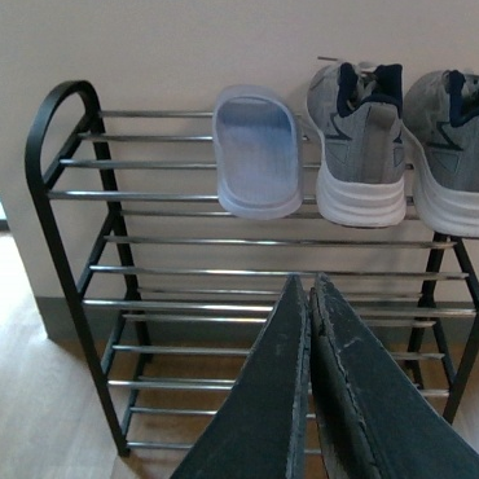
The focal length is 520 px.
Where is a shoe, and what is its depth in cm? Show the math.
Position in the image: (457, 117)
Edges: (451, 72), (475, 237)
Size in pixels = √((475 - 451)² + (237 - 72)²) = 167 px
Physical size ≈ 15.2 cm
Distance = focal length × physical size / size in pixels = 520 × 15.2 / 167 = 47.3 cm
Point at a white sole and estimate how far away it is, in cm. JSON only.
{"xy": [452, 212], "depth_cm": 43.2}
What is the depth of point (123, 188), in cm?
75.1
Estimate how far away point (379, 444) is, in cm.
6.0
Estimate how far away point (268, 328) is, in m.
0.081
